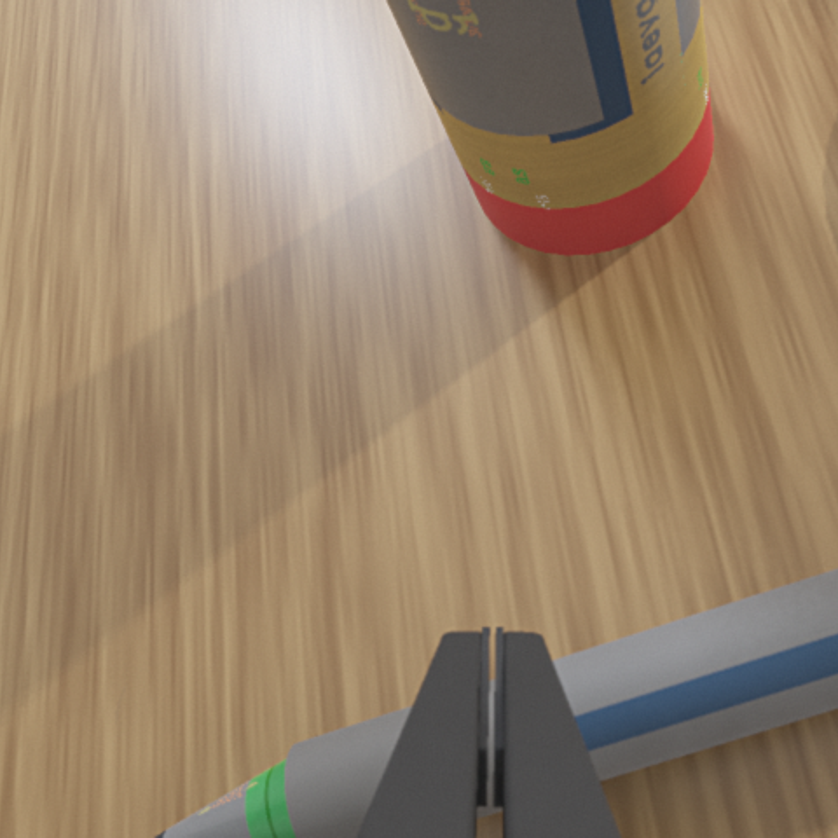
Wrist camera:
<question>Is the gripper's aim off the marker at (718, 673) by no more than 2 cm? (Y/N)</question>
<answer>N</answer>
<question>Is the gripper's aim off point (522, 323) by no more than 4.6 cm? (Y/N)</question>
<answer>Y</answer>
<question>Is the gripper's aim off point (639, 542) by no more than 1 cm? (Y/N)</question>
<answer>N</answer>
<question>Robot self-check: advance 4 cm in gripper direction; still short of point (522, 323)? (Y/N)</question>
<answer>Y</answer>
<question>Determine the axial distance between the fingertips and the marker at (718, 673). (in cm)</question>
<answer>About 0.7 cm along the axis.</answer>
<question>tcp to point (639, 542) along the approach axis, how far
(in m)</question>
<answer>Around 0.039 m forward.</answer>
